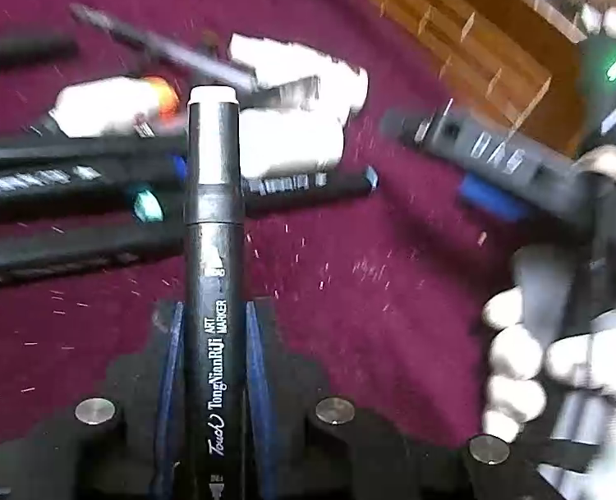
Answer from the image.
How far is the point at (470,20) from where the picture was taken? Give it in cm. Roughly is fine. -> 92
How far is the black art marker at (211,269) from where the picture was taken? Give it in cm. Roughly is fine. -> 12
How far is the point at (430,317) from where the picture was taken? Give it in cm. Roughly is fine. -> 27
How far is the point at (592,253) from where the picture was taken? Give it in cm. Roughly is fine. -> 18
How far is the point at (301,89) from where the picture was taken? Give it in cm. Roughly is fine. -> 28
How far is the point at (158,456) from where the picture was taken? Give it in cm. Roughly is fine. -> 7
